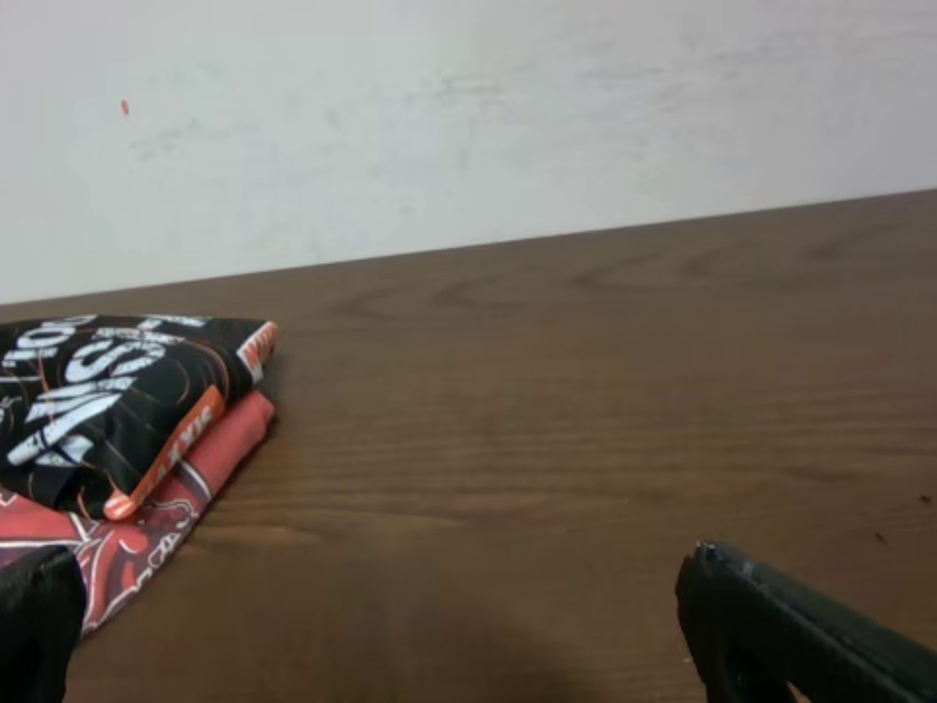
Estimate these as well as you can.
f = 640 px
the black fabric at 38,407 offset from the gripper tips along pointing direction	197 millimeters
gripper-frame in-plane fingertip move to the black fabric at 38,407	171 millimeters left, 89 millimeters down
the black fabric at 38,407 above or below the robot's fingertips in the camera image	above
